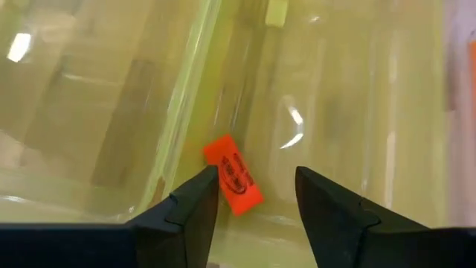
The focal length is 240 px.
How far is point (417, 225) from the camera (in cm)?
6.0
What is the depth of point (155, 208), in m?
0.066
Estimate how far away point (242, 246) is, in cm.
15.4
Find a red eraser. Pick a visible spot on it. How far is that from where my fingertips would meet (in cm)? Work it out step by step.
Where the fingertips would meet: at (262, 178), depth ≈ 11.0 cm
Red eraser: at (234, 175), depth ≈ 15.6 cm
Ahead = object depth − fingertip depth = 15.6 − 11.0 = 4.6 cm
Right of the fingertips ≈ -1.4 cm
Down from the fingertips ≈ 0.6 cm
Distance = √(ahead² + right² + down²) = √(4.6² + (-1.4)² + 0.6²) = 4.8 cm
